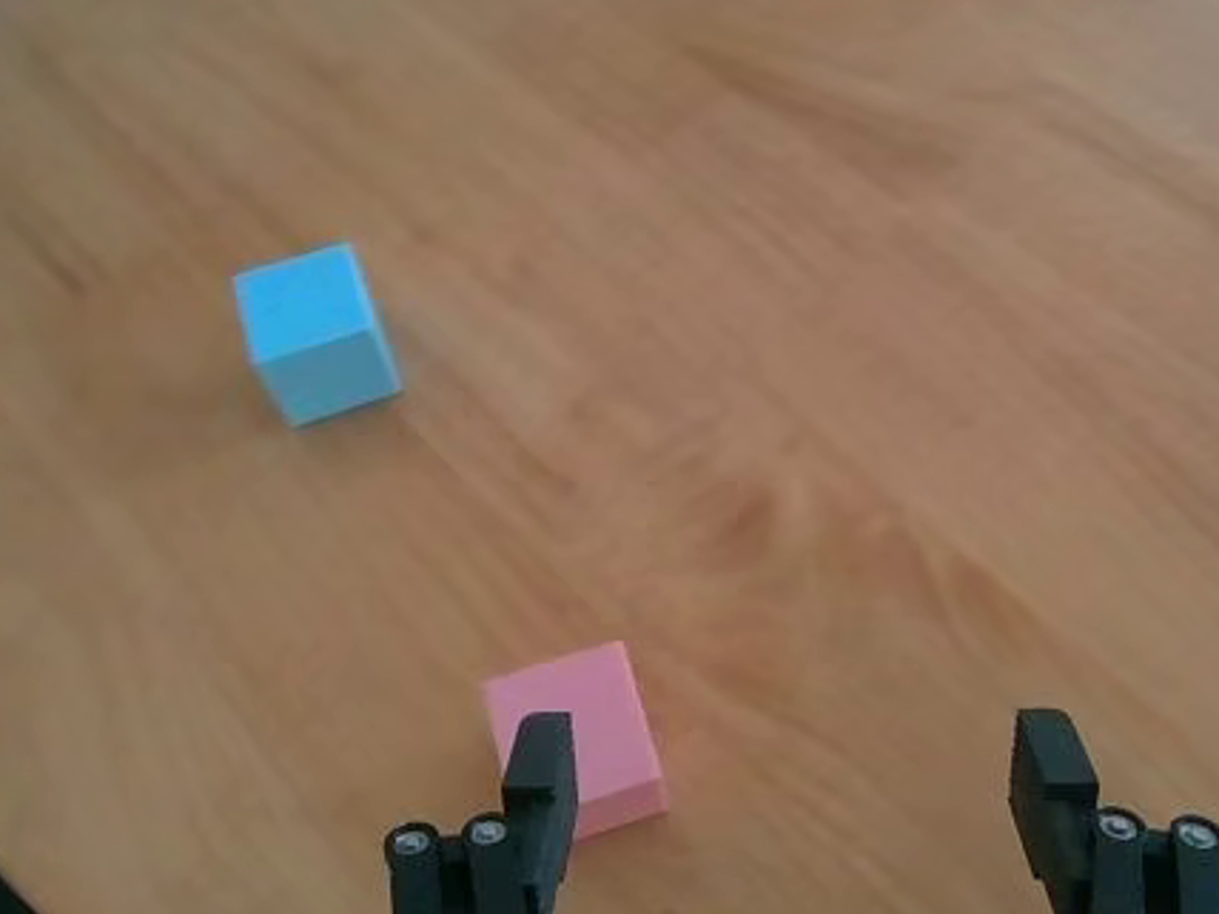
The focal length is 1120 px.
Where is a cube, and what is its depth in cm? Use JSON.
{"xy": [317, 343], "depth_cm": 27.5}
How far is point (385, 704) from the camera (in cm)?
25.9
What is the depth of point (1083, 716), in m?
0.255
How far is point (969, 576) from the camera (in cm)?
27.3
